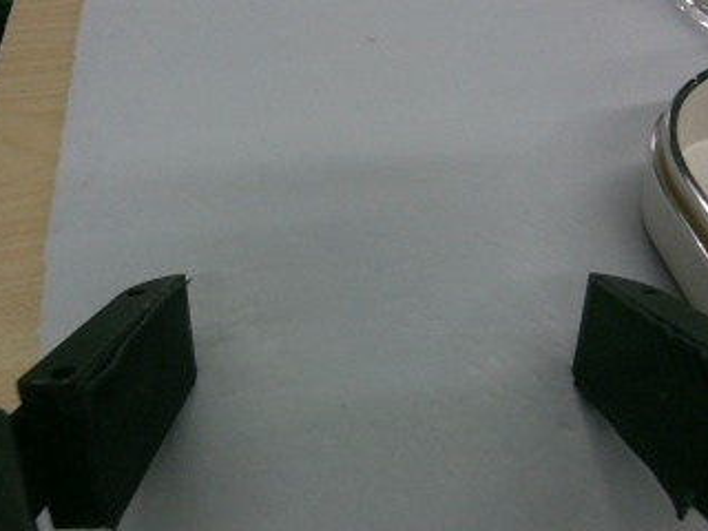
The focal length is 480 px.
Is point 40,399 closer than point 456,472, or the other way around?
point 40,399

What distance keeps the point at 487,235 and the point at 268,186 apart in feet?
0.19

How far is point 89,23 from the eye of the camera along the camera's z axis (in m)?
0.16

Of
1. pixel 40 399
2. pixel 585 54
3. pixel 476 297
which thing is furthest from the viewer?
pixel 585 54

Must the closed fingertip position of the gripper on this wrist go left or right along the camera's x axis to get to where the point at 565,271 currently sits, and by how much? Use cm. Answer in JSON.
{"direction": "right", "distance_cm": 4.2}

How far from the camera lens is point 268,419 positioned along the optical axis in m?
0.10

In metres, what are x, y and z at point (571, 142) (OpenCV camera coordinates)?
(0.061, -0.034, 0.134)

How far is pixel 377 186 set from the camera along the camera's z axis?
126 millimetres

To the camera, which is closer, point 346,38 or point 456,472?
point 456,472

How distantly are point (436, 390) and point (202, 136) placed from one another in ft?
0.30

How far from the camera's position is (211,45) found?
15.2 centimetres

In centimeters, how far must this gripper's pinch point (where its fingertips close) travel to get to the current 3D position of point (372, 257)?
1.0

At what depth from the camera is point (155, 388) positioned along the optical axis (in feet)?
0.24

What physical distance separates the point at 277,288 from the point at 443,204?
0.156 feet

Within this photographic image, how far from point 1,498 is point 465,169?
0.12 meters

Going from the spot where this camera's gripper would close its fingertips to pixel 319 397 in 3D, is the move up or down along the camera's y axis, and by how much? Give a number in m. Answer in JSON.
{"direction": "down", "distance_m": 0.021}

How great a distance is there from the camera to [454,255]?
117mm

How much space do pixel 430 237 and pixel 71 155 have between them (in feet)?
0.33

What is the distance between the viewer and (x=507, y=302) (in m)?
0.11

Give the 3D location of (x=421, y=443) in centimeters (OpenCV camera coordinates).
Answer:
(1.3, 3.5, 9.6)

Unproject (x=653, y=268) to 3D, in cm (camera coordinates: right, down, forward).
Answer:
(6.9, 0.1, 11.1)

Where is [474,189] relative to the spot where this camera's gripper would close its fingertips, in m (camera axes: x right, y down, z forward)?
(0.023, -0.026, 0.013)

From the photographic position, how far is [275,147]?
0.433 ft

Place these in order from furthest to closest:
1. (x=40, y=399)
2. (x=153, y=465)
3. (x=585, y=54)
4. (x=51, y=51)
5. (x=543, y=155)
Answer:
(x=51, y=51) > (x=585, y=54) > (x=543, y=155) > (x=153, y=465) > (x=40, y=399)

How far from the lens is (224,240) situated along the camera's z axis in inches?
4.63

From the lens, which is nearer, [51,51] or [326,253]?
[326,253]

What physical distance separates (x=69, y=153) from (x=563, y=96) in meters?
0.14
